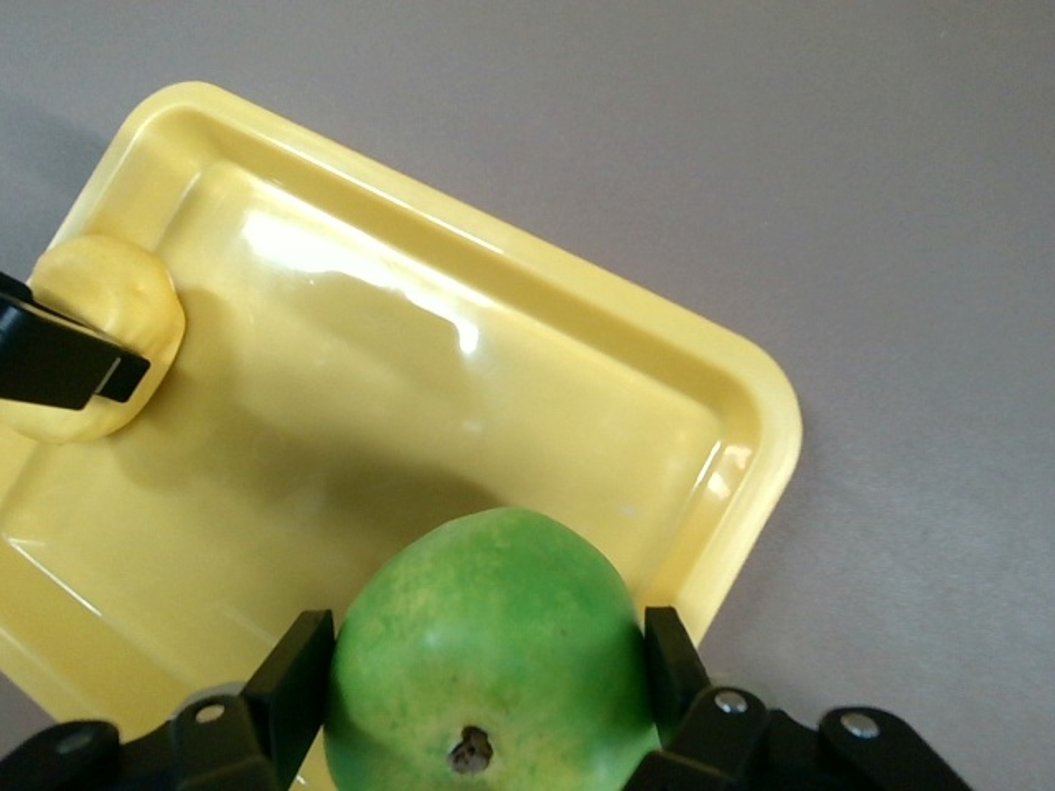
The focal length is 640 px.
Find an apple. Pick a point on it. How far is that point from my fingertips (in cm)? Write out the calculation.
Where the fingertips would meet: pixel (489, 630), depth ≈ 16.4 cm
Apple: pixel (482, 655), depth ≈ 12.4 cm
Forward = object depth − fingertip depth = 12.4 − 16.4 = -4.0 cm
Right of the fingertips ≈ 0.1 cm
Down from the fingertips ≈ -1.0 cm
Distance = √(forward² + right² + down²) = √((-4.0)² + 0.1² + (-1.0)²) = 4.1 cm
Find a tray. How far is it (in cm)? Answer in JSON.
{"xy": [497, 378], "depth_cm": 26.5}
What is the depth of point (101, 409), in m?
0.261
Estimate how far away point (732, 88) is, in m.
0.269
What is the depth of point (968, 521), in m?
0.228
